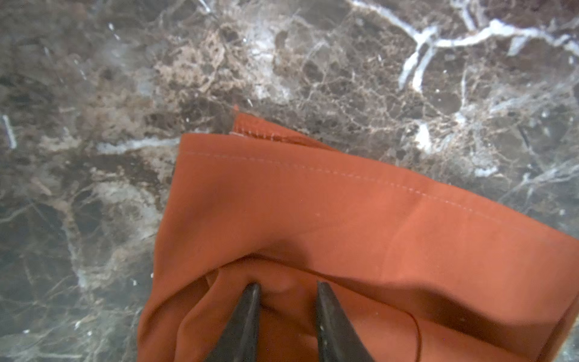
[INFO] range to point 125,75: 8.7 cm
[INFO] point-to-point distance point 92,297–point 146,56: 10.6 cm
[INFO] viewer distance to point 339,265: 9.9 cm
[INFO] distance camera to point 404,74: 10.6 cm
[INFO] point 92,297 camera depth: 9.4 cm
